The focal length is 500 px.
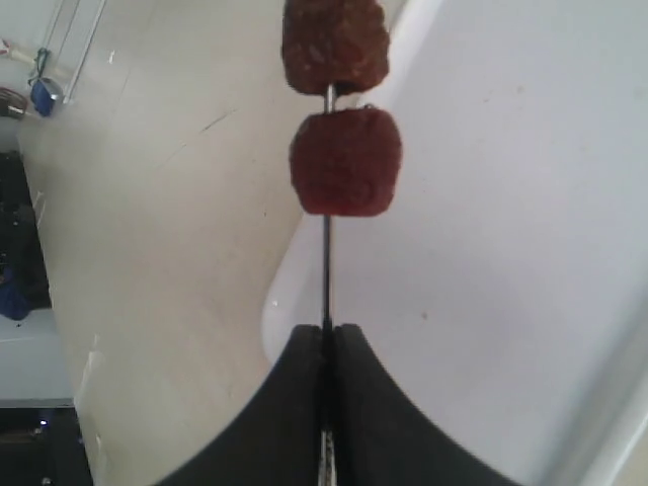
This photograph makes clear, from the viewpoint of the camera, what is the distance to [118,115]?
700 millimetres

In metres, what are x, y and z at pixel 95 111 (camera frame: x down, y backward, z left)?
(-0.180, -0.813, 0.366)

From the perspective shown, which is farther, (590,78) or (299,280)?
(299,280)

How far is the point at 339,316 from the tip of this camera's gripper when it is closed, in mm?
140

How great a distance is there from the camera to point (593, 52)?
0.194 m

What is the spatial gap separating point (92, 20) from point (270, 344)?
0.950m

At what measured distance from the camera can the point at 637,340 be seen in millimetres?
157

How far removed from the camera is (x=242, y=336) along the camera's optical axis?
12.84 inches

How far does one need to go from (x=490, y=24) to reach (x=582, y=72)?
0.191ft

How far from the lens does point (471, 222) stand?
213 mm

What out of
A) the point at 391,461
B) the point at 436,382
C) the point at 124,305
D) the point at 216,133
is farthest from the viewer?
the point at 124,305

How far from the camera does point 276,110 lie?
0.370 metres

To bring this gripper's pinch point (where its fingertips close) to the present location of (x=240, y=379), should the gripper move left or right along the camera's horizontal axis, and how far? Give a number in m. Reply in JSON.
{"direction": "left", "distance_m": 0.053}

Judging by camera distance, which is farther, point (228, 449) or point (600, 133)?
point (600, 133)

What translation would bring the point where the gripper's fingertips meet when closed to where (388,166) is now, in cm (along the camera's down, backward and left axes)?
(-4.5, 1.8, -1.2)

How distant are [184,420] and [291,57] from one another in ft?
1.048

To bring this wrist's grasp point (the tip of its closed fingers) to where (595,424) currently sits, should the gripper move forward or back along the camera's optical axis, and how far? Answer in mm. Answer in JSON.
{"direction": "forward", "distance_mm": 39}

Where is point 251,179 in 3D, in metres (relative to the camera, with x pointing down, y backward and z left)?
(-0.032, -0.371, 0.053)

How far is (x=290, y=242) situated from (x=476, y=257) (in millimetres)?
136

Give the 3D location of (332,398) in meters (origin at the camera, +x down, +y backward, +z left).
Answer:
(0.036, -0.102, -0.002)

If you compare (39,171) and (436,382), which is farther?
(39,171)

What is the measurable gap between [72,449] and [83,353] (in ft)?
0.315

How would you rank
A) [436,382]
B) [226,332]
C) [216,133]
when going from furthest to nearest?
[216,133], [226,332], [436,382]

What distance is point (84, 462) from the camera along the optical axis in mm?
493

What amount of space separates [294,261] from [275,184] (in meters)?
0.074

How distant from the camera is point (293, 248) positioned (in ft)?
0.956

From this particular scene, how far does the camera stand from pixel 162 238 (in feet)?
1.541
